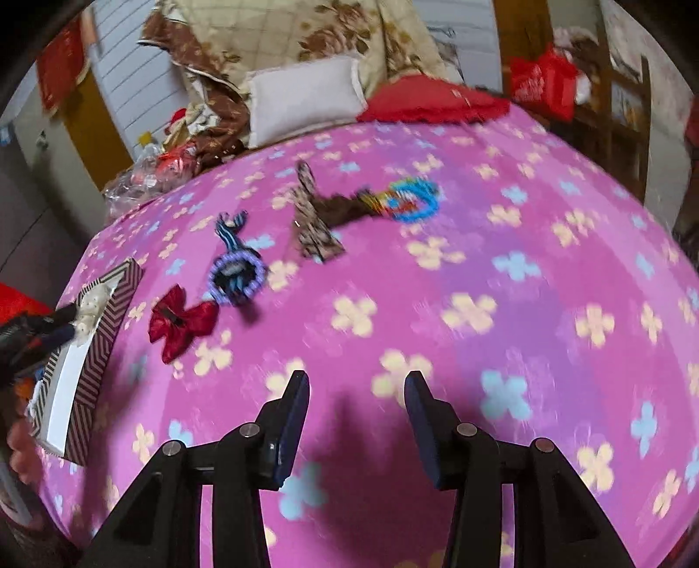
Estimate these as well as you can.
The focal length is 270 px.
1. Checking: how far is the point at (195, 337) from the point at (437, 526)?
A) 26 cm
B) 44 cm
A)
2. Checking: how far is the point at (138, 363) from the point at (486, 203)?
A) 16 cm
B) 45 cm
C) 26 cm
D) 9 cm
B)
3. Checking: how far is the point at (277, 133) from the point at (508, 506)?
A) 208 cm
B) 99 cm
B)
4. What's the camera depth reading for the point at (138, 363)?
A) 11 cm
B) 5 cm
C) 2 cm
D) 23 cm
D)
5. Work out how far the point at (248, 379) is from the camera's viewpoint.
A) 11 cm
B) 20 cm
B)
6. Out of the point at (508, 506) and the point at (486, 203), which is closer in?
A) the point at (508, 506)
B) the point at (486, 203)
A)
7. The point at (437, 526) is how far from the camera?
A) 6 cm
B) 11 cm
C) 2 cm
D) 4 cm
B)
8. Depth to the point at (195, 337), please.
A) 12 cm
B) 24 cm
B)
